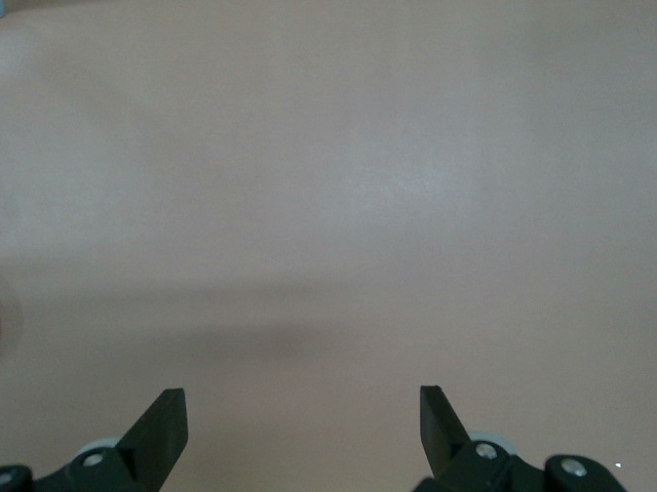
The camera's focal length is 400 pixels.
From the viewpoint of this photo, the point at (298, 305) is 653 millimetres away.
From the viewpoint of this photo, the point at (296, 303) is 653 millimetres away.
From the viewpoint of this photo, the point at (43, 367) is 669 millimetres away.
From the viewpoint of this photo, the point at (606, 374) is 652 millimetres away.
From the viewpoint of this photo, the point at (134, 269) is 655 millimetres away.
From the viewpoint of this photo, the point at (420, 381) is 657 millimetres away.
